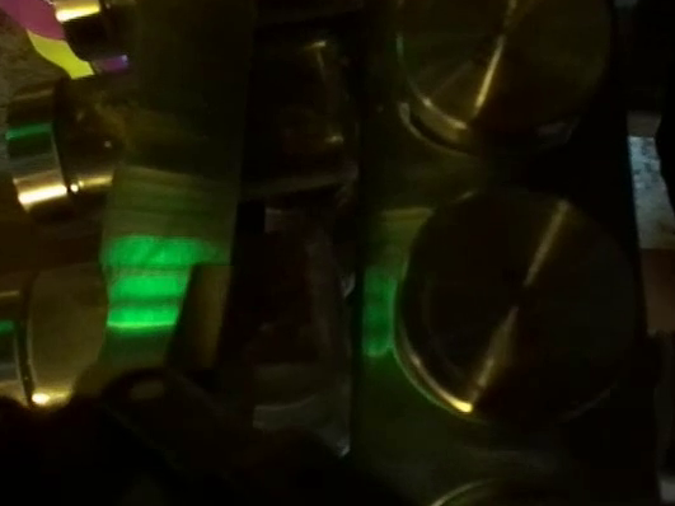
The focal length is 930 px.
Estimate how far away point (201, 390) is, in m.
0.115
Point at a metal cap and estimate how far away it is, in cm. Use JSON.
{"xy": [505, 5], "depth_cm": 19.8}
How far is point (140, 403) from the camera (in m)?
0.111
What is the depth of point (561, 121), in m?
0.193
